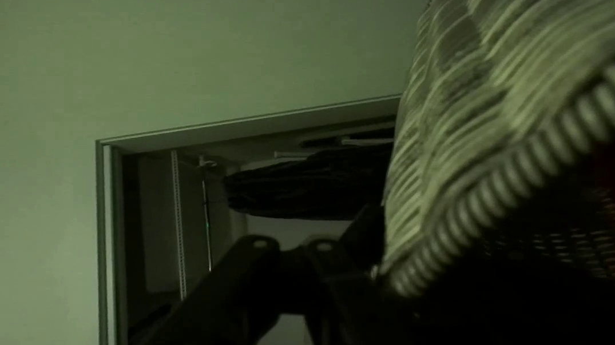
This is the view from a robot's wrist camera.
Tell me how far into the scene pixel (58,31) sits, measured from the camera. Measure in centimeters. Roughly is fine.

Pixel (58,31) sits about 147 centimeters away.

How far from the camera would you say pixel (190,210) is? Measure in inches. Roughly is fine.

About 66 inches from the camera.

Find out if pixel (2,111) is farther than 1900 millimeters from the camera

no

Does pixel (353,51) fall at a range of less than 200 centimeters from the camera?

yes

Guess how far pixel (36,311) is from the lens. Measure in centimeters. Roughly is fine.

Estimated at 129 centimeters.

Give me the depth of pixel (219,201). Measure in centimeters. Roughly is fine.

184 centimeters.

